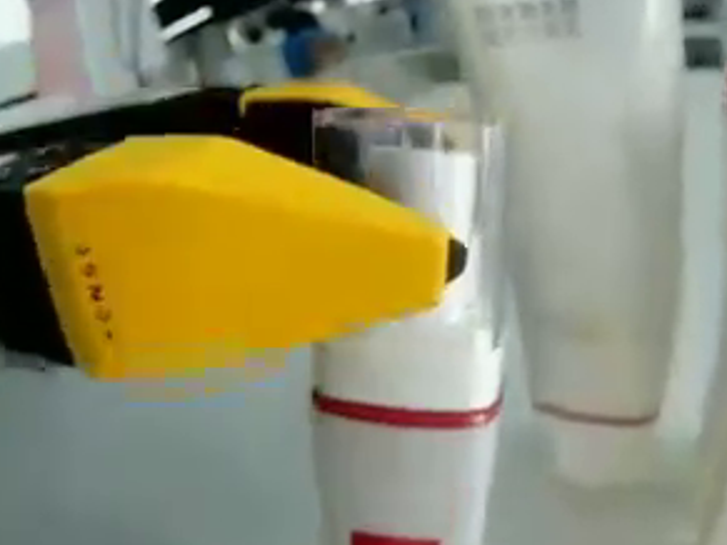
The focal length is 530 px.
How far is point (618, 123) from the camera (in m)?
0.098
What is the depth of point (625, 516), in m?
0.152
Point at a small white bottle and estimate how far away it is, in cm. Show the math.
Pixel: (405, 388)
Endpoints: (316, 379), (501, 382)
Apparent size = √((501 − 316)² + (382 − 379)²) = 185 px
True size ≈ 2.6 cm
Distance = focal length × true size / apparent size = 530 × 2.6 / 185 = 7.4 cm
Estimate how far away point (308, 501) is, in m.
0.191
